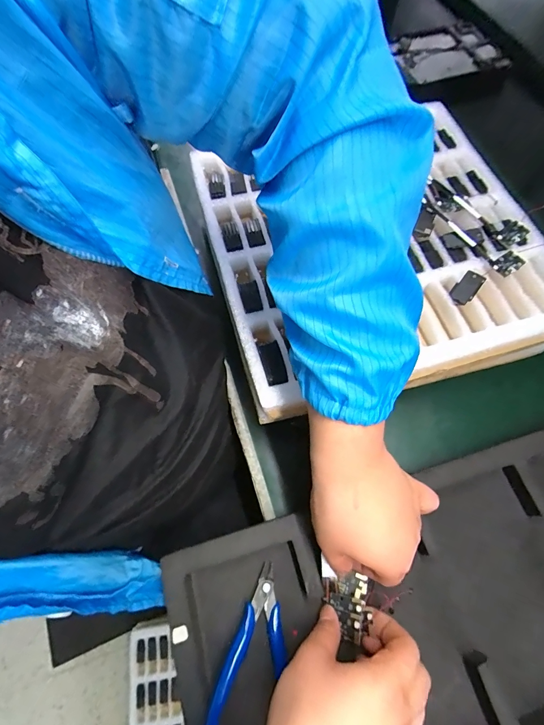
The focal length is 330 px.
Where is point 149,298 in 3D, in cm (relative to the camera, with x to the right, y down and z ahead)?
(-9.2, -4.8, 25.1)

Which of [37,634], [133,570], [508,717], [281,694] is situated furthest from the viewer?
[37,634]

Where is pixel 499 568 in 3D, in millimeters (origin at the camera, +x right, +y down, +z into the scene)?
(220, 200, 323)

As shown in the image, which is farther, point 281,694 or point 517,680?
point 517,680

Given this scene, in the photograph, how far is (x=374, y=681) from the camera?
0.726ft

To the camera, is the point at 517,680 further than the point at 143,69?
Yes

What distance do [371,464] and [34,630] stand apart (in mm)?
1228

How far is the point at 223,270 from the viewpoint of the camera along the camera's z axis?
0.349 metres

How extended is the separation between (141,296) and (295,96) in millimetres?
158

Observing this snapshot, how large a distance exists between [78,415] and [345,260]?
20.1 centimetres

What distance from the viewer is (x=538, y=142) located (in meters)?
0.830

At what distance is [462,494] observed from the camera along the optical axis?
1.115 feet

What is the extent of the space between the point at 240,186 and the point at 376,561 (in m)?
0.400

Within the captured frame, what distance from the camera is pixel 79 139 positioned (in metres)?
0.172

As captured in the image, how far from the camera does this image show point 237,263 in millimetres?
355

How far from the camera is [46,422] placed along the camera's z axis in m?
0.210

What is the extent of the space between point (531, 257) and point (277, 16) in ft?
1.135

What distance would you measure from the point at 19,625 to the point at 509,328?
4.484 feet

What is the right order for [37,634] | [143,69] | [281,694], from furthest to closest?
[37,634] > [281,694] > [143,69]

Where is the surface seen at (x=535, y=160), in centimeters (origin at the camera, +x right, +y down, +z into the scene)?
(70.1, -53.6, 88.7)

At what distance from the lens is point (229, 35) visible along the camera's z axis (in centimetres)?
15.5

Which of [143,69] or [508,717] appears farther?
[508,717]

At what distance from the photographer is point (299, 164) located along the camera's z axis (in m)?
0.184
